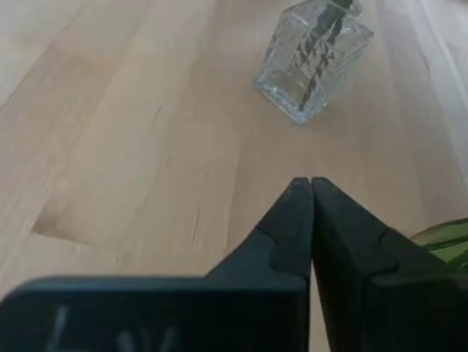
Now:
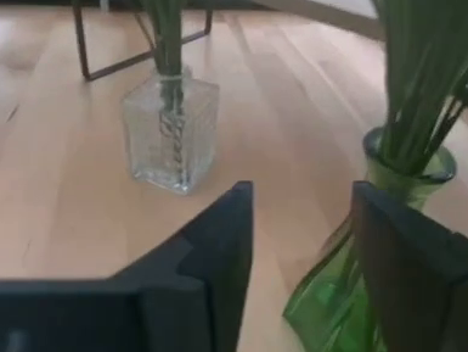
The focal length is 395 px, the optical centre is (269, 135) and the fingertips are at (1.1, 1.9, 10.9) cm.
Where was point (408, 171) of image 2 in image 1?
out of view
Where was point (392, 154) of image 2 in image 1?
out of view
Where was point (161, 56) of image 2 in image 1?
out of view
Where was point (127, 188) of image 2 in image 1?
[248, 96]
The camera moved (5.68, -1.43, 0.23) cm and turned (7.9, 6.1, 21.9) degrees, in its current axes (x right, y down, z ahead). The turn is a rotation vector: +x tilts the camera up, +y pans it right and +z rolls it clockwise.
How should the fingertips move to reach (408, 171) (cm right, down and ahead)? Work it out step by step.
In image 1: out of view, so can't triangulate
Estimated depth ≈ 14.7 cm
Right of the camera = (x − centre x) × depth / focal length = (408 − 269) × 14.7 / 395 = 5.2 cm
Down from the camera = (y − centre y) × depth / focal length = (171 − 135) × 14.7 / 395 = 1.3 cm
From the fingertips = (right, down, depth) − fingertips = (5.2, 1.3, 14.7) − (1.1, 1.9, 10.9) = (4.1, -0.6, 3.8) cm
Between the fingers? no
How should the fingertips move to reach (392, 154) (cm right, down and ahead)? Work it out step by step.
In image 1: out of view, so can't triangulate
Estimated depth ≈ 14.6 cm
Right of the camera = (x − centre x) × depth / focal length = (392 − 269) × 14.6 / 395 = 4.5 cm
Down from the camera = (y − centre y) × depth / focal length = (154 − 135) × 14.6 / 395 = 0.7 cm
From the fingertips = (right, down, depth) − fingertips = (4.5, 0.7, 14.6) − (1.1, 1.9, 10.9) = (3.4, -1.2, 3.7) cm
Between the fingers? no
